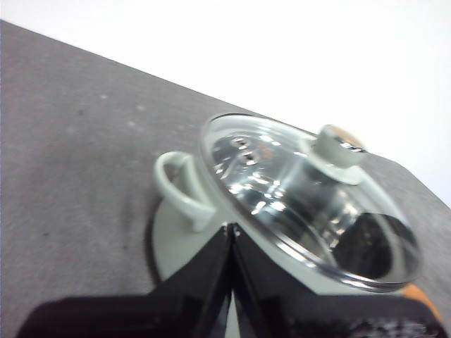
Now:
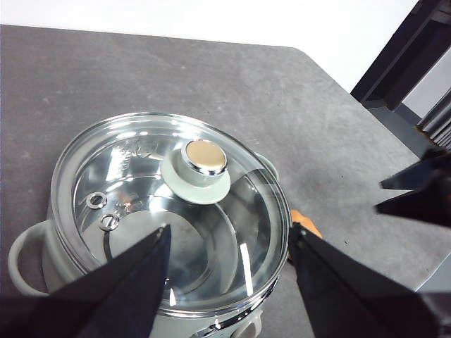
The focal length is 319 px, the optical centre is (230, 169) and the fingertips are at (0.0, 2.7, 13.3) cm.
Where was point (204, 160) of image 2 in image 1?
[346, 138]
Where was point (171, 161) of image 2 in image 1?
[309, 143]
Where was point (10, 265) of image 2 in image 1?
[158, 168]
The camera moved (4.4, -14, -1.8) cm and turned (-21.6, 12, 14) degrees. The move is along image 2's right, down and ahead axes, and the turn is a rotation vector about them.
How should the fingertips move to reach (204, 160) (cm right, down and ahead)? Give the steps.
Same point in image 1: (346, 138)
Lens distortion: small
Without the rotation = (346, 138) rotated by (21.6, -12, -14) degrees = (258, -11)
Shift in y = -11 - 160 = -171 px
Pixels from centre = -11 - 169 = -180 px
Depth = (focal length * move down - pixels from centre * move ahead) / shift = (319 * (-14) - (-180) * (-1.8)) / (-171) = (-4466 - 324) / (-171) = -4790 / (-171) = 28.0 cm
Right of the camera = (x - centre x) * depth / focal length = (204 - 230) * 28.0 / 319 = -2.3 cm
Down from the camera = (y - centre y) * depth / focal length = (160 - 169) * 28.0 / 319 = -0.8 cm
From the fingertips = (right, down, depth) - fingertips = (-2.3, -0.8, 28.0) - (0.0, 2.7, 13.3) = (-2.3, -3.5, 14.7) cm
Between the fingers? no
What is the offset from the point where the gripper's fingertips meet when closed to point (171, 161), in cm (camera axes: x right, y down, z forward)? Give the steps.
Same point in image 1: (309, 143)
Lens distortion: small
Without the rotation = (309, 143) rotated by (21.6, -12, -14) degrees = (221, 3)
Shift in y = 3 - 161 = -158 px
Pixels from centre = 3 - 169 = -166 px
Depth = (focal length * move down - pixels from centre * move ahead) / shift = (319 * (-14) - (-166) * (-1.8)) / (-158) = (-4466 - 298.8) / (-158) = -4764.8 / (-158) = 30.2 cm
Right of the camera = (x - centre x) * depth / focal length = (171 - 230) * 30.2 / 319 = -5.6 cm
Down from the camera = (y - centre y) * depth / focal length = (161 - 169) * 30.2 / 319 = -0.8 cm
From the fingertips = (right, down, depth) - fingertips = (-5.6, -0.8, 30.2) - (0.0, 2.7, 13.3) = (-5.6, -3.5, 16.9) cm
Between the fingers? no
